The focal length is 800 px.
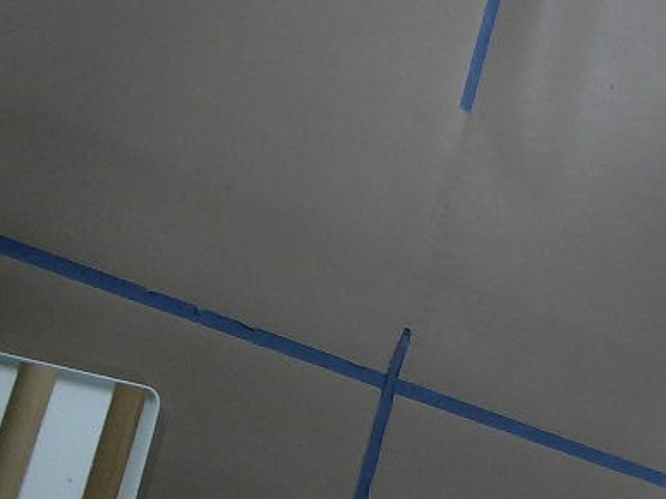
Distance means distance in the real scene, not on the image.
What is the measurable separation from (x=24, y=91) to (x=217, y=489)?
0.259 m

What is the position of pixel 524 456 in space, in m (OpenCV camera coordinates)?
(0.132, 0.142, 0.554)

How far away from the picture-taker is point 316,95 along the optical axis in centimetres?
53.9

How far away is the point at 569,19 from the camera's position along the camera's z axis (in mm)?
628

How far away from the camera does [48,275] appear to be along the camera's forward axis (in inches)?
18.23

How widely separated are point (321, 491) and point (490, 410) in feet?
0.426

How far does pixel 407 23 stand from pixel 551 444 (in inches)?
12.53

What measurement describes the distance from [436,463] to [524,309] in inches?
4.97

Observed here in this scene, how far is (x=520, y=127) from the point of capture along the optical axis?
596mm

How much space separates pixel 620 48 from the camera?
64.3 cm

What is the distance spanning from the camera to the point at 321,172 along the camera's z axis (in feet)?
1.747

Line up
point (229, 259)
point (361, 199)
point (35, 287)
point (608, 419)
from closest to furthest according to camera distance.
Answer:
point (35, 287)
point (229, 259)
point (361, 199)
point (608, 419)

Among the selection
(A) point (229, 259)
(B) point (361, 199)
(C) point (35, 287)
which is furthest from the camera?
(B) point (361, 199)

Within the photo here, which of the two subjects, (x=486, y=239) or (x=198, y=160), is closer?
(x=198, y=160)

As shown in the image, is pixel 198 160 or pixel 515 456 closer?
pixel 198 160

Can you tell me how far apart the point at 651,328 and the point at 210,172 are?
0.356 m

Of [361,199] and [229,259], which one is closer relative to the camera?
[229,259]

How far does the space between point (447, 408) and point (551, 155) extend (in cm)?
21.0

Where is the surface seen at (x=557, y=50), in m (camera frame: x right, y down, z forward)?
(0.178, -0.158, 0.620)

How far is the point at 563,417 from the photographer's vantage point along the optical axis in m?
0.570

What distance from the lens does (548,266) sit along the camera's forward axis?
0.585 meters

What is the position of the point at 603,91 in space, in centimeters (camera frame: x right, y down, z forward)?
(21.8, -12.7, 63.0)

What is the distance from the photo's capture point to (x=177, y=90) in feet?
1.658
